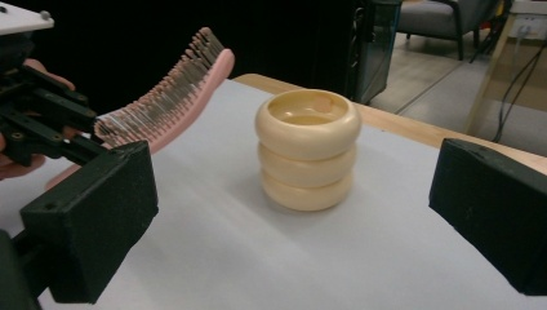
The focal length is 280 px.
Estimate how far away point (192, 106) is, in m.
0.18
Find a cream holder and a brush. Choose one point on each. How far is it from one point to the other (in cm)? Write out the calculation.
Cream holder: at (314, 172), depth ≈ 25.6 cm
Brush: at (156, 118), depth ≈ 20.7 cm
Offset across the image ≈ 13.1 cm
Depth offset = 25.6 - 20.7 = 4.9 cm
Straight-line distance = √(offset across the image² + depth offset²) = √(13.1² + 4.9²) = 14.0 cm
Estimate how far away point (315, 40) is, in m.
1.33
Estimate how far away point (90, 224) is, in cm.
6.2
